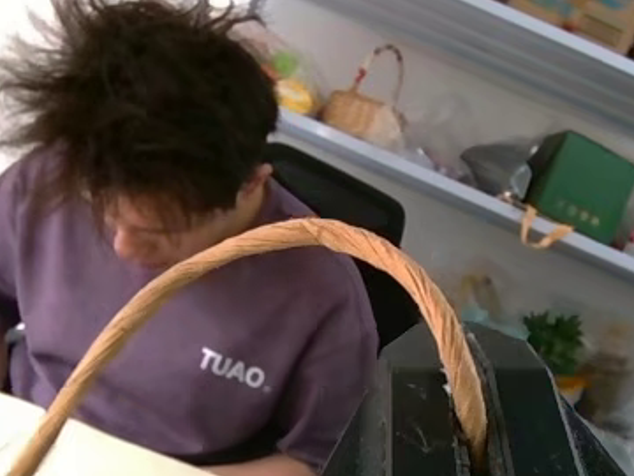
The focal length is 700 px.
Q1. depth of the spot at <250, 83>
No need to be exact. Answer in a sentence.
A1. The camera sees the spot at <250, 83> at a depth of 65 centimeters.

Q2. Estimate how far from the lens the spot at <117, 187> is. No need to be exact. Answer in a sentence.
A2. Measured from the camera, the spot at <117, 187> is 63 centimeters away.

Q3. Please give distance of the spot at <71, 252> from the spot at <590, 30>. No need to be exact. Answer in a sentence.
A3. The actual distance between the spot at <71, 252> and the spot at <590, 30> is close to 126 centimeters.

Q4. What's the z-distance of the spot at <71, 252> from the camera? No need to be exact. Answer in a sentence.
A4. The range from the camera to the spot at <71, 252> is 83 centimeters.

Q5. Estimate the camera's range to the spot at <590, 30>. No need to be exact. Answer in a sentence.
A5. Along the camera's viewing axis, the spot at <590, 30> is 157 centimeters out.

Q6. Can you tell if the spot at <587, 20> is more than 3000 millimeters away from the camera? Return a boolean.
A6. False

